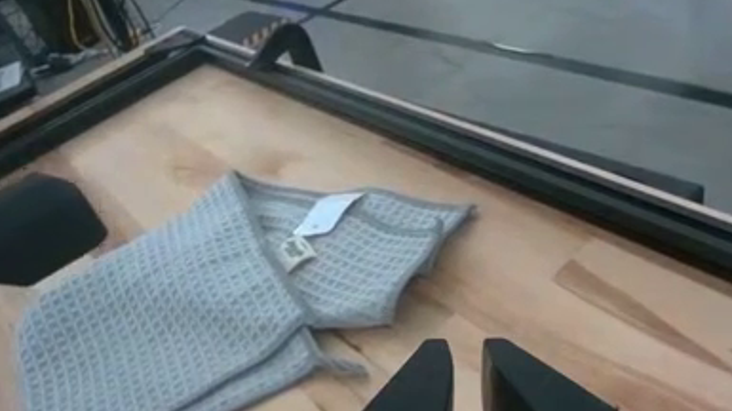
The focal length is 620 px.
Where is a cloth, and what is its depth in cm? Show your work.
Location: (164, 339)
Edge pixels: (21, 382), (460, 205)
Size in the image = sqrt((460 - 21)^2 + (382 - 205)^2) = 473 px
Actual size: about 29.0 cm
Depth = focal length * actual size / size in the image = 620 * 29.0 / 473 = 38.0 cm
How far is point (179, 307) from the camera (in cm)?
37.5
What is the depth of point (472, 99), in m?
2.276
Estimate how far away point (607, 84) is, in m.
2.096
